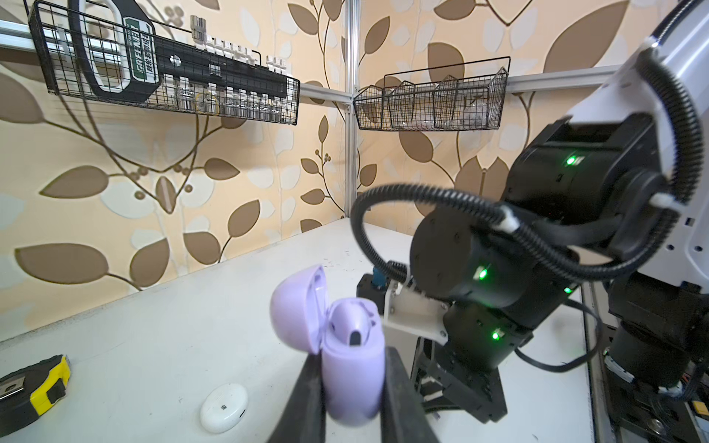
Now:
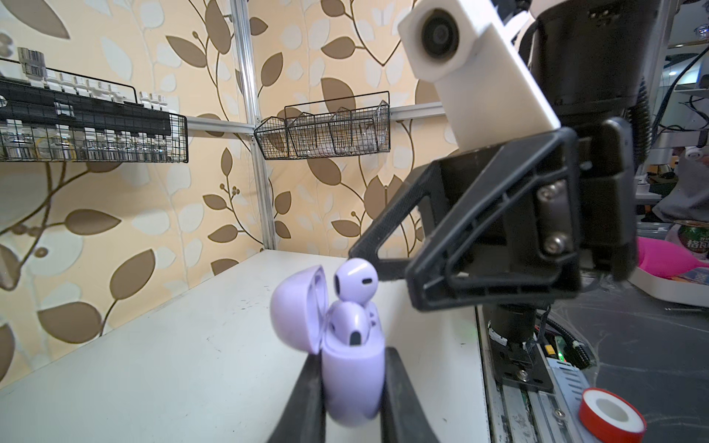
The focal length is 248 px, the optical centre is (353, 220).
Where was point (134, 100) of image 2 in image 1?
[260, 64]
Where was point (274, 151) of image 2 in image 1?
[367, 121]
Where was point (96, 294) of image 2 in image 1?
[219, 229]
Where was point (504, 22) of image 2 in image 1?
out of view
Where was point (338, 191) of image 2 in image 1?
[427, 169]
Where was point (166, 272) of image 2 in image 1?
[267, 221]
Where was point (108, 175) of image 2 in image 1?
[235, 132]
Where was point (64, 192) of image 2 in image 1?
[206, 142]
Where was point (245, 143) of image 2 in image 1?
[341, 112]
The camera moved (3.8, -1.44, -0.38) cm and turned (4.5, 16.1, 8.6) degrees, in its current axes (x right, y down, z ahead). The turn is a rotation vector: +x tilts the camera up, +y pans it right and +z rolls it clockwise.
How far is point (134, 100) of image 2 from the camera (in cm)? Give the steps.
Same point in image 1: (260, 64)
Lens distortion: small, but non-square pixels can throw off triangulation
Estimated depth ≈ 42.5 cm
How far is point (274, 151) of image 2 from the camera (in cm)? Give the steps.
Same point in image 1: (367, 121)
Lens distortion: small
Without the rotation = (367, 121) rotated by (-4.5, -16.1, -8.6) degrees = (283, 145)
Disparity in x = 283 − 274 = 9 px, too small to triangulate
Estimated depth ≈ 84.1 cm
